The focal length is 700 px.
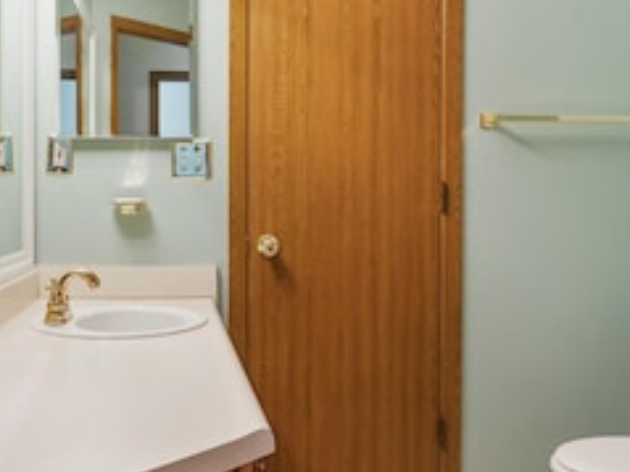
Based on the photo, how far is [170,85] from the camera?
2114mm

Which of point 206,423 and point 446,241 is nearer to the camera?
point 206,423

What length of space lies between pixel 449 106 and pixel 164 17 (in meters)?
0.94

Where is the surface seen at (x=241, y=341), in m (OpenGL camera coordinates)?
(-0.24, -0.32, -2.18)

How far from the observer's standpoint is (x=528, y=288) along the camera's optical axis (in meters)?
2.38

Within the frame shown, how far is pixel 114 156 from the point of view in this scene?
2.12m

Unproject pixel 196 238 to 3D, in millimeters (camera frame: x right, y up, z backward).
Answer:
(-380, -3, -2165)

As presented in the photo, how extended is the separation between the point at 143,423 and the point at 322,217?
1.32 m

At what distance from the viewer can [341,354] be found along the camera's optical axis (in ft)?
7.40

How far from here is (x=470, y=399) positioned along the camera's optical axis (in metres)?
2.36

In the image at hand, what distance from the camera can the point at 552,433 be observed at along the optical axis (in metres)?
2.42

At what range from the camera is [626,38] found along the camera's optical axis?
2.38 meters

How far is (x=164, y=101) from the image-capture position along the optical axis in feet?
6.94

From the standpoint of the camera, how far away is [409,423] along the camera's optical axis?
91.3 inches

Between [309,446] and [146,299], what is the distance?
69 centimetres

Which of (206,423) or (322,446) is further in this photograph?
(322,446)

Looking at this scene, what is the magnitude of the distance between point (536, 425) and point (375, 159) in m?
1.01

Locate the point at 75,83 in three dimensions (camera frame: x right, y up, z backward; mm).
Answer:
(-739, 468, -2058)

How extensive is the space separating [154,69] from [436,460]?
1.52 meters

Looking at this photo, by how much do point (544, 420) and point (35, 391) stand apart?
180 centimetres
